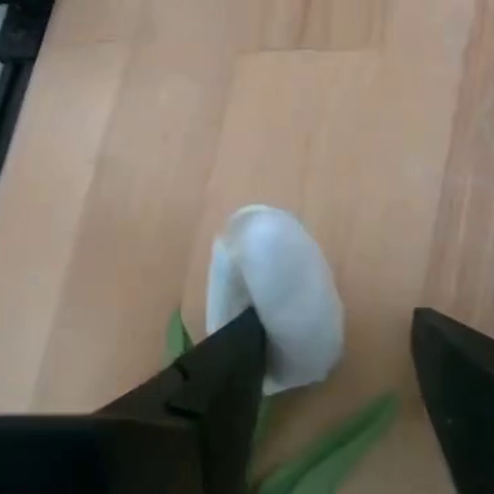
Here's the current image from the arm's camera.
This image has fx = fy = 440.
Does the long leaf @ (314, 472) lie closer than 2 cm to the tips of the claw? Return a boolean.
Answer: false
